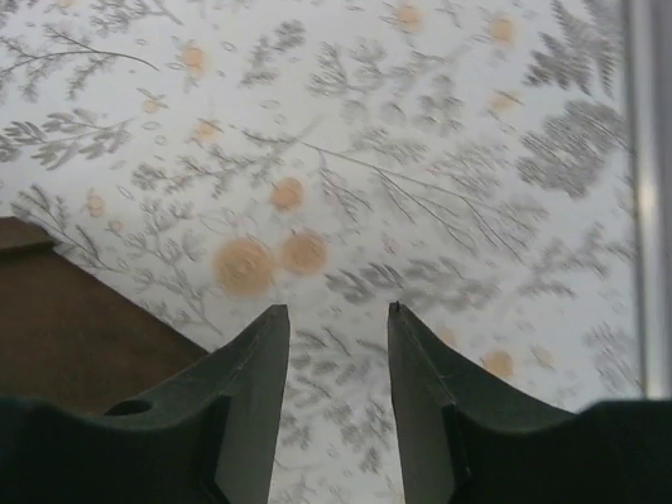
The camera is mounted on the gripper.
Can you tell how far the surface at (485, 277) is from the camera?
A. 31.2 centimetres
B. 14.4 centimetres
A. 31.2 centimetres
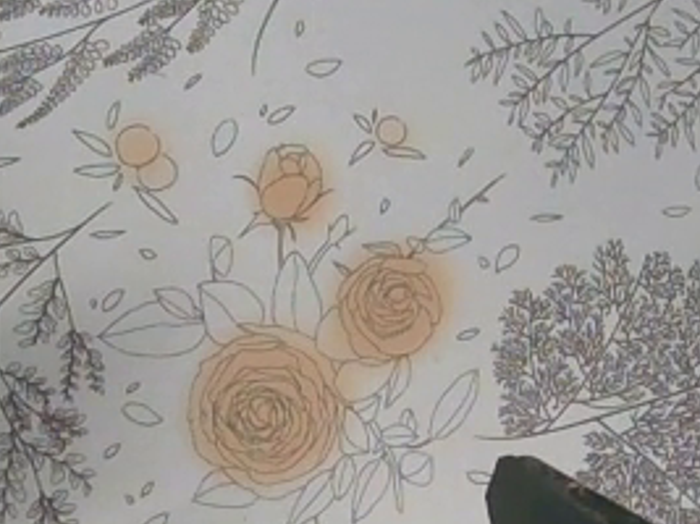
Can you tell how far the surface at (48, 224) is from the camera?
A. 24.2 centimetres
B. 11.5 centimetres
A. 24.2 centimetres
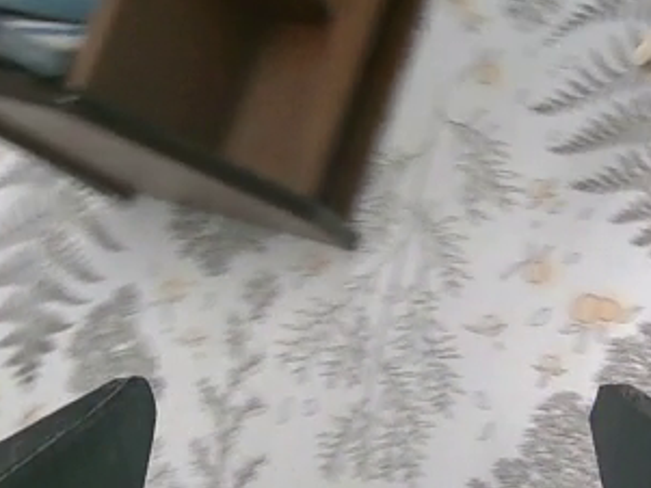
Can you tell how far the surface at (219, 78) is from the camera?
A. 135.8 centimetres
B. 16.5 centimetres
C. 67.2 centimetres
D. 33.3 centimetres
D. 33.3 centimetres
